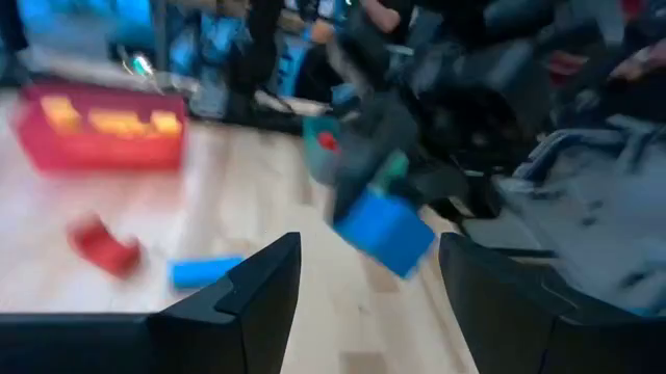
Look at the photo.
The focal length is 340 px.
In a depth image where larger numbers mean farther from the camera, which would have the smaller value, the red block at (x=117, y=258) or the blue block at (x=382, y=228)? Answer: The blue block
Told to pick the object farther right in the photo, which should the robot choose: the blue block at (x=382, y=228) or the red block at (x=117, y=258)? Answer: The blue block
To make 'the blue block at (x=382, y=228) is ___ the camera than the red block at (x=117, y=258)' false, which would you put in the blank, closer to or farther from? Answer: Farther from
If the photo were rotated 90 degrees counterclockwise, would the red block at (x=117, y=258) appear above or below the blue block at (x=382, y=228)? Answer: Below
